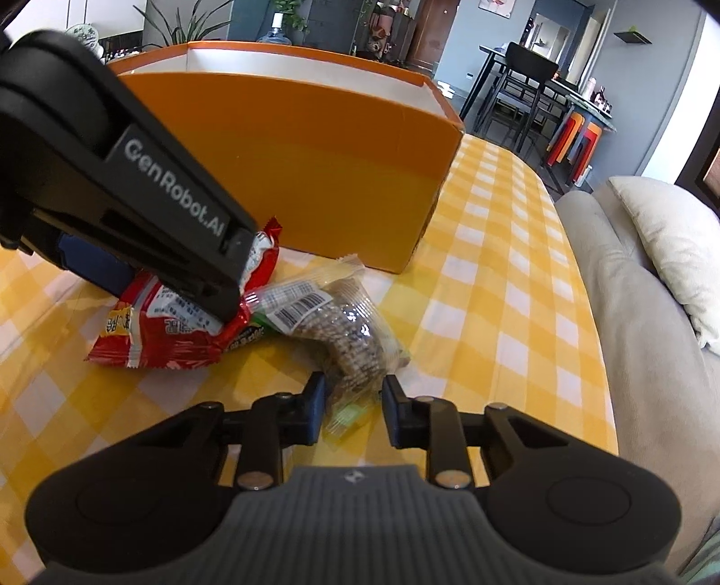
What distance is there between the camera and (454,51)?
11.090 feet

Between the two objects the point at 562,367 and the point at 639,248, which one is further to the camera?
the point at 639,248

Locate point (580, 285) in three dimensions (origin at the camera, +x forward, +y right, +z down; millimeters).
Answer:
(309, 244, -21)

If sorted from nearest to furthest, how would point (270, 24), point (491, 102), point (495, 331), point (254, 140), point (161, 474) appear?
point (161, 474), point (254, 140), point (495, 331), point (270, 24), point (491, 102)

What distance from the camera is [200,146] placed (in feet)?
0.57

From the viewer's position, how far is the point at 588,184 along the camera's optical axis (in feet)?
7.00

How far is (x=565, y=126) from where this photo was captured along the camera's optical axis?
76.72 inches

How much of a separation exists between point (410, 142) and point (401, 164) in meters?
0.01

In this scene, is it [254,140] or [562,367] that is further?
[562,367]

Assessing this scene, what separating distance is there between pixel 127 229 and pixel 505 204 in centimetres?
41.1

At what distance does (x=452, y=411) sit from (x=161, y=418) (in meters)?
0.13

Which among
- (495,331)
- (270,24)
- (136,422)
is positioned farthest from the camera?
(270,24)

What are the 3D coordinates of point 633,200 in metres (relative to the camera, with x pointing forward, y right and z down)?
(0.465, 0.537, -0.199)

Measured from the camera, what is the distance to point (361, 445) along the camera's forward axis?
0.480 ft

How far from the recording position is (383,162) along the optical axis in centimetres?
17.7

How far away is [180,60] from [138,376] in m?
0.36

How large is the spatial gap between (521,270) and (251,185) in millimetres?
240

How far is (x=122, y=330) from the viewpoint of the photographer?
4.98 inches

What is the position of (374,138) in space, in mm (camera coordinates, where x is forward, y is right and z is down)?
(167, 10, -89)

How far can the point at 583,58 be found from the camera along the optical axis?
8.582ft

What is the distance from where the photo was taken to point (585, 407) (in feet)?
0.64

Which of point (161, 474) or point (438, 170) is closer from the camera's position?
point (161, 474)

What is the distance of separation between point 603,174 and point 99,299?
284.7 centimetres
